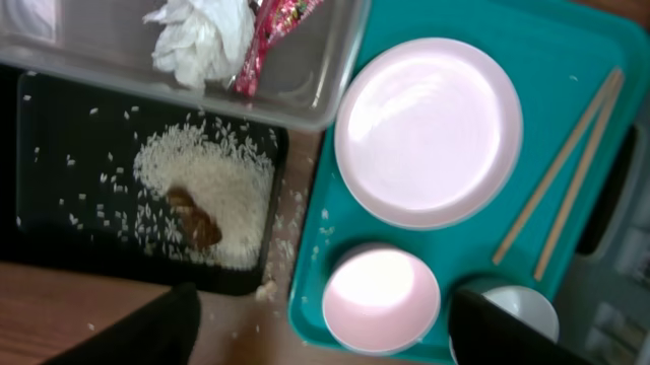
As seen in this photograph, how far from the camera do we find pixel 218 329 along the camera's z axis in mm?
383

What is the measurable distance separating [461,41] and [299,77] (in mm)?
164

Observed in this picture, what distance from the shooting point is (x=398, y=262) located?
35.5 centimetres

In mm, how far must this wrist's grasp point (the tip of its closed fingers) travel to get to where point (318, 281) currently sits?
290

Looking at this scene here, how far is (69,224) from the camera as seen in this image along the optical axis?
0.34m

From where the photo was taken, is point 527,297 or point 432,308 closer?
point 432,308

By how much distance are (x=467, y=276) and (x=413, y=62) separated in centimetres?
25.0

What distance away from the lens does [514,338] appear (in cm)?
6.5

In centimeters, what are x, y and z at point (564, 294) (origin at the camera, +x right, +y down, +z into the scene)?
(28.6, 13.4, 39.2)

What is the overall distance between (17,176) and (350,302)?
0.36 metres

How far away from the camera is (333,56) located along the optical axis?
12.18 inches

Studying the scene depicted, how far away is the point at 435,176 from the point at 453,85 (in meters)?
0.09

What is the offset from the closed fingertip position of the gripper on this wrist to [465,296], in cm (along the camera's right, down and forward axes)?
(3.7, -0.4, -1.0)

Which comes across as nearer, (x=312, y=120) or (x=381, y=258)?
(x=312, y=120)

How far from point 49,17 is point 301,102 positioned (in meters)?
0.23

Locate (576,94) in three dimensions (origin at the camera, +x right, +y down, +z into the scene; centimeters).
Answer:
(26.2, -9.3, 34.2)

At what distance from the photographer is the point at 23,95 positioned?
303 millimetres

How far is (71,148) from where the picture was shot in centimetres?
31.8

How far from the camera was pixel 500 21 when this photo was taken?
0.32 metres

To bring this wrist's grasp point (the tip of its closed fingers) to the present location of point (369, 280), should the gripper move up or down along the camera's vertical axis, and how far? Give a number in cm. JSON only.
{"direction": "down", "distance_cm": 7.6}

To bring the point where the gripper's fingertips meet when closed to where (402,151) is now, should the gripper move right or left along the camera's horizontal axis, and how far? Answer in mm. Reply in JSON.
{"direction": "right", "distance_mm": 80}

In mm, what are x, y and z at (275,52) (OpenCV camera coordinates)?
(-47, -123, 308)

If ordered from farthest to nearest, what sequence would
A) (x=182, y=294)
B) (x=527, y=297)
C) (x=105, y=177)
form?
(x=527, y=297) > (x=105, y=177) > (x=182, y=294)

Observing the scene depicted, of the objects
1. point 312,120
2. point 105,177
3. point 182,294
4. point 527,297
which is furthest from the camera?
point 527,297

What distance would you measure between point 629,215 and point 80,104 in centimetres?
55.3

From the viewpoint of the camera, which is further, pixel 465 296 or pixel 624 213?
pixel 624 213

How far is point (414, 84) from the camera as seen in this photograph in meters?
0.32
